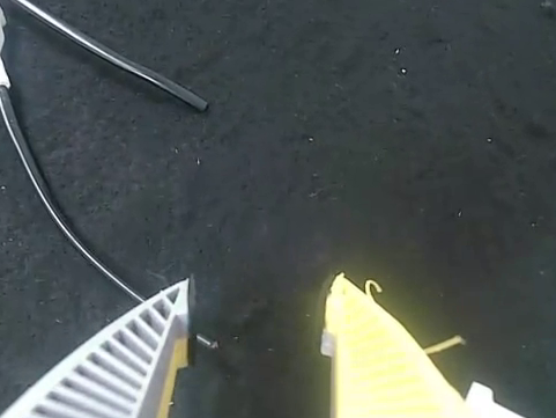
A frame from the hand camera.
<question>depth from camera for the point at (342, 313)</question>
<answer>Approximately 11 centimeters.</answer>
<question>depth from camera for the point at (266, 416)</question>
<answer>Approximately 16 centimeters.</answer>
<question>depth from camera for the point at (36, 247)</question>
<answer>Approximately 17 centimeters.</answer>
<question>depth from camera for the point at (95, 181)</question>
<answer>Approximately 18 centimeters.</answer>
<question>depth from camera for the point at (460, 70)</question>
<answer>Approximately 23 centimeters.</answer>
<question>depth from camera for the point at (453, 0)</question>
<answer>Approximately 24 centimeters.</answer>
